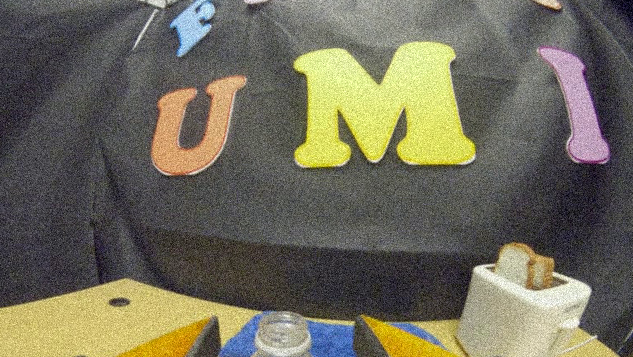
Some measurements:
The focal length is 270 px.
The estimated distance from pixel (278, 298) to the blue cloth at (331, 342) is 200 mm.
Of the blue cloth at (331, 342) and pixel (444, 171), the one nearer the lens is the blue cloth at (331, 342).
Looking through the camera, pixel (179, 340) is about 96 mm away.
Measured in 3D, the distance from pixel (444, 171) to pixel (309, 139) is 285 mm.
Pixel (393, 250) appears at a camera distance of 472 mm.
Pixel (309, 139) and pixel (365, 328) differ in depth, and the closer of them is pixel (365, 328).
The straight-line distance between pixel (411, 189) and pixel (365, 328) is 393 mm.
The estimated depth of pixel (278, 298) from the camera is 531 mm.
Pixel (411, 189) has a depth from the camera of 481 mm.
